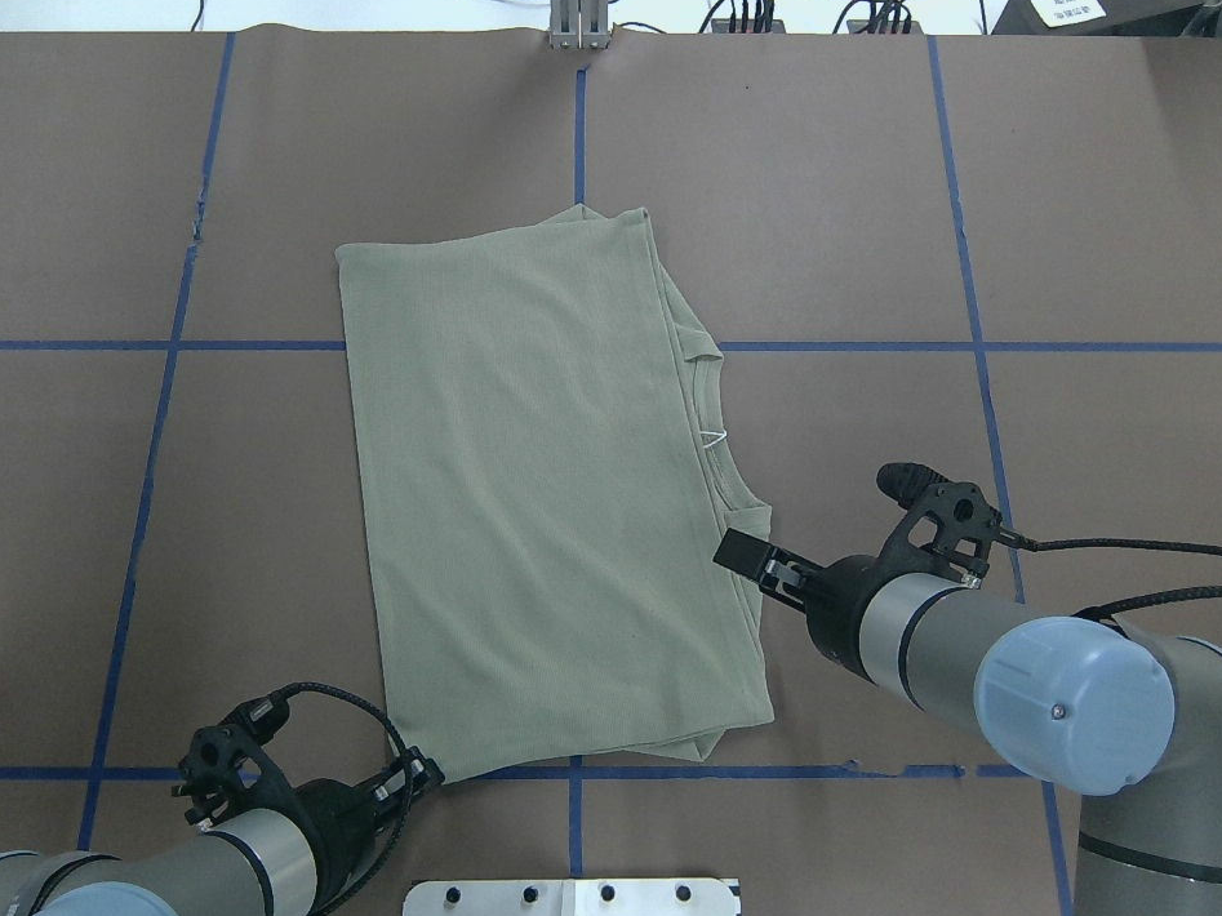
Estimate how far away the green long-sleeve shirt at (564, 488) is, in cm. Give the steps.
Real span ≈ 52.8 cm
Endpoints: (535, 219), (593, 757)
Span in the image = sqrt((593 - 535)^2 + (757 - 219)^2) = 541 px
Focal length ≈ 900 px
Distance = focal length * real span / span in the image = 900 * 52.8 / 541 = 87.8 cm
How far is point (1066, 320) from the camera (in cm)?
91.3
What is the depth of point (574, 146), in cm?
98.5
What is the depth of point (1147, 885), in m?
0.448
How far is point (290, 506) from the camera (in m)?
0.835
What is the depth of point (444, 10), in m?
1.197
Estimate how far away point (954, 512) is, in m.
0.558
